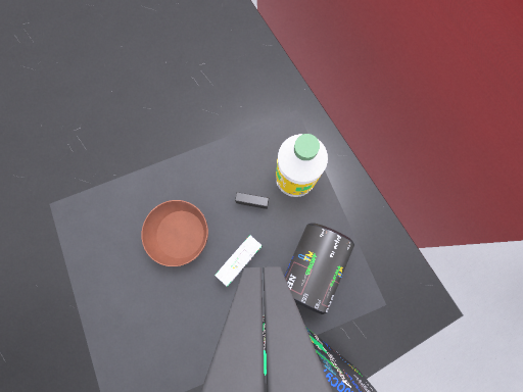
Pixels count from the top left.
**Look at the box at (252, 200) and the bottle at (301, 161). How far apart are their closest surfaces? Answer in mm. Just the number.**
26

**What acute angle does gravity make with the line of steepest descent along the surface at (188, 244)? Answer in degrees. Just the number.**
90

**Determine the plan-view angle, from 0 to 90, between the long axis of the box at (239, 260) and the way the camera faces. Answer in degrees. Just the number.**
45

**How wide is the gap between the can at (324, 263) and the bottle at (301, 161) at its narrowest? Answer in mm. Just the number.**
49

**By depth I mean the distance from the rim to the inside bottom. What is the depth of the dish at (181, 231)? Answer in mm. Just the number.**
32

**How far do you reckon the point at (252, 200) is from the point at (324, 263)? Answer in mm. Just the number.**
144

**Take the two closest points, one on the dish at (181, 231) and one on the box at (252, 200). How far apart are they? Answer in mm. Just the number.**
52

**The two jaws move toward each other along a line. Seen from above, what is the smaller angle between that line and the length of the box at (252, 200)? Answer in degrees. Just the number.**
12

